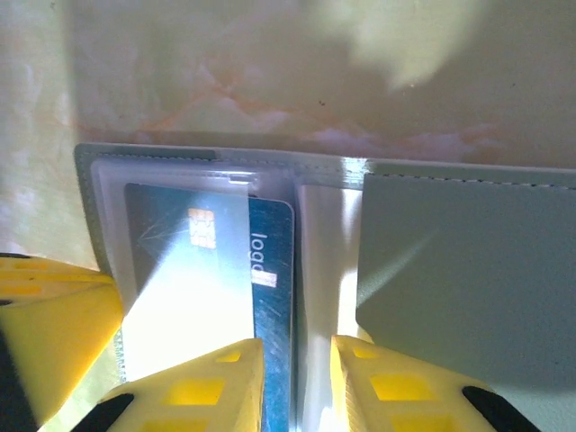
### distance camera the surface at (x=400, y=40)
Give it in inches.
3.0 in

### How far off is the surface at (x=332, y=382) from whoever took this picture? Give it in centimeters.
9.1 cm

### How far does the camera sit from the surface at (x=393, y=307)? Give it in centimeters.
8.6 cm

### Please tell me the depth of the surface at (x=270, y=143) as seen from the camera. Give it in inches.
3.8 in

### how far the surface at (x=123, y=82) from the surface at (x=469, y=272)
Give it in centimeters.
11.4 cm

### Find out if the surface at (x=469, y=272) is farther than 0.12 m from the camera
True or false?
False

